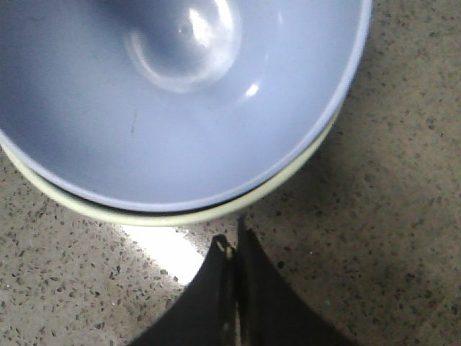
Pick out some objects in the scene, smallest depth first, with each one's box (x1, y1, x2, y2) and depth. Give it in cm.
pale green bowl: [1, 109, 339, 227]; 11.6 cm
light blue bowl: [0, 0, 371, 213]; 15.9 cm

